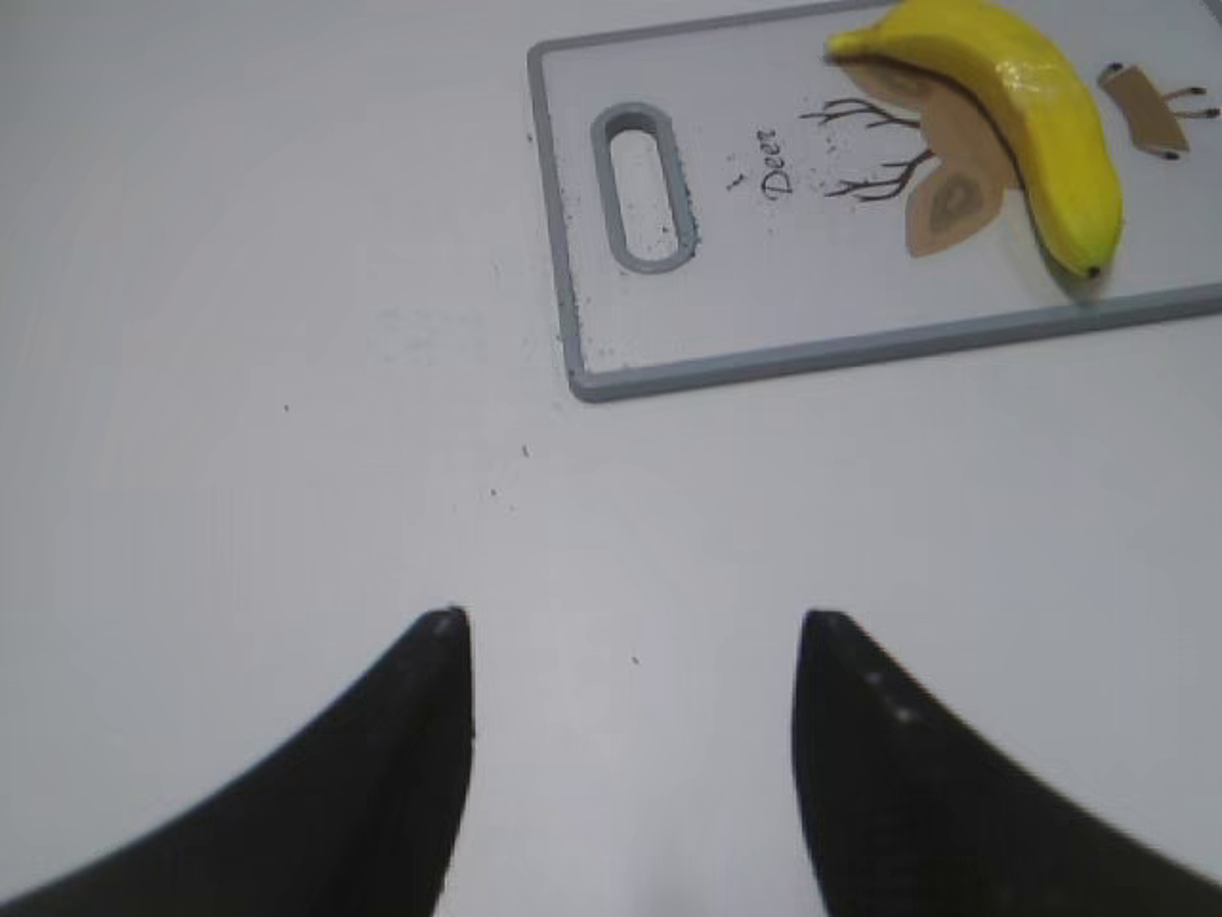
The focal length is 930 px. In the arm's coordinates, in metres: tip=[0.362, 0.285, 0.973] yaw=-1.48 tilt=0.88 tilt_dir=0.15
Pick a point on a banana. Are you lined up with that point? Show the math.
Banana: at (1011, 104)
Going straight down, the gripper lands at: (669, 858)
Error right in the picture ≈ 0.159 m
Error up in the picture ≈ 0.305 m
Picture right, in the arm's axes = (cos(yaw), sin(yaw)) = (cos(-1.48), sin(-1.48)) = (0.091, -0.996)
Picture up, in the arm's axes = (-sin(yaw), cos(yaw)) = (0.996, 0.091)
Move = error right × picture right + error up × picture up = 0.159 × (0.091, -0.996) + 0.305 × (0.996, 0.091) = (0.318, -0.131) m
Target = tip + move = (0.362, 0.285) + (0.318, -0.131) = (0.680, 0.154) m
Length of the move = √(0.318² + (-0.131)²) = 0.344 m
Lined up (within 0.02 m)? 0.344 ≥ 0.02, so no
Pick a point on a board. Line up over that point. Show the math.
Board: at (802, 323)
Going straight down, the gripper lands at: (669, 858)
Error right in the picture ≈ 0.062 m
Error up in the picture ≈ 0.209 m
Picture right, in the arm's axes = (cos(yaw), sin(yaw)) = (cos(-1.48), sin(-1.48)) = (0.091, -0.996)
Picture up, in the arm's axes = (-sin(yaw), cos(yaw)) = (0.996, 0.091)
Move = error right × picture right + error up × picture up = 0.062 × (0.091, -0.996) + 0.209 × (0.996, 0.091) = (0.214, -0.043) m
Target = tip + move = (0.362, 0.285) + (0.214, -0.043) = (0.576, 0.242) m
Length of the move = √(0.214² + (-0.043)²) = 0.218 m
Already lined up (within 0.02 m)? 0.218 ≥ 0.02, so no
